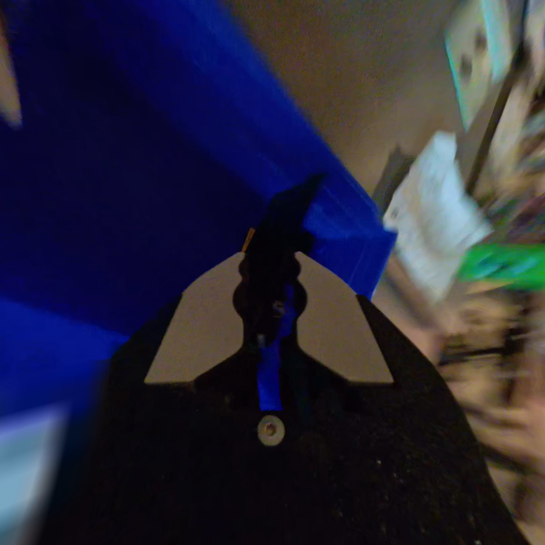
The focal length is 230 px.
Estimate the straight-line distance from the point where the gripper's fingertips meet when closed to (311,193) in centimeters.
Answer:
6.5

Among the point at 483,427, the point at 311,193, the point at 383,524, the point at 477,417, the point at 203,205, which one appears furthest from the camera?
the point at 483,427

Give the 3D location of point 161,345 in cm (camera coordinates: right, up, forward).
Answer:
(-3.5, -2.3, 7.2)

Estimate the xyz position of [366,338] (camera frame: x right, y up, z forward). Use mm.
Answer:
(31, -22, 75)

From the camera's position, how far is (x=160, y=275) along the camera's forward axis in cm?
20.7

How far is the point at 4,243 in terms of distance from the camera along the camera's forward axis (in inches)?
6.15

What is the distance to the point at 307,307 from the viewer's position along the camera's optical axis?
0.087 m

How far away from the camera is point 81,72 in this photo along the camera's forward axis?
0.533 feet

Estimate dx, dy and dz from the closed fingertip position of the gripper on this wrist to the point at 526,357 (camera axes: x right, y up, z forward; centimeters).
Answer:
(133.9, -45.7, 106.2)

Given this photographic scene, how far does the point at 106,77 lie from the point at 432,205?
17.90 inches

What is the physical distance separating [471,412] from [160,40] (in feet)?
6.945

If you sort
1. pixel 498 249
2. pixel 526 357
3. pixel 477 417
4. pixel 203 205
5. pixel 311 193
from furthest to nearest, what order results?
1. pixel 477 417
2. pixel 526 357
3. pixel 498 249
4. pixel 203 205
5. pixel 311 193

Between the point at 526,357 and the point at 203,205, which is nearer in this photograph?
the point at 203,205

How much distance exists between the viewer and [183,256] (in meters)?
0.216

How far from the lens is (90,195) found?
0.581 feet

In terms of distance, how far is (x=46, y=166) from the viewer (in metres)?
0.163

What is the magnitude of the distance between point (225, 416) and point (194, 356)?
0.075 feet

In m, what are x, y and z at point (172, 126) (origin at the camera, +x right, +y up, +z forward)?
(-0.086, 0.126, 0.198)

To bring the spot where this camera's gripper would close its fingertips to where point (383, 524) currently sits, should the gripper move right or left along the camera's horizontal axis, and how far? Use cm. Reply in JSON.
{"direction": "right", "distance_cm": 2.0}

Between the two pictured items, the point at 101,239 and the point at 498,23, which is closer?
the point at 101,239

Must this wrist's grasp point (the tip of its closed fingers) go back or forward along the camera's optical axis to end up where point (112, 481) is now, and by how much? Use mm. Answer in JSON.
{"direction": "back", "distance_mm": 101}

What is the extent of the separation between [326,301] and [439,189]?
423mm

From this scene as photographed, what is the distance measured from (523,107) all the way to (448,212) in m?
0.610

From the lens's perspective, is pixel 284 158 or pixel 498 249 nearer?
pixel 284 158

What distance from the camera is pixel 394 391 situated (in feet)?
0.199

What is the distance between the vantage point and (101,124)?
17.6cm

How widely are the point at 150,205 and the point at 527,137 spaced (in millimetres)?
1038
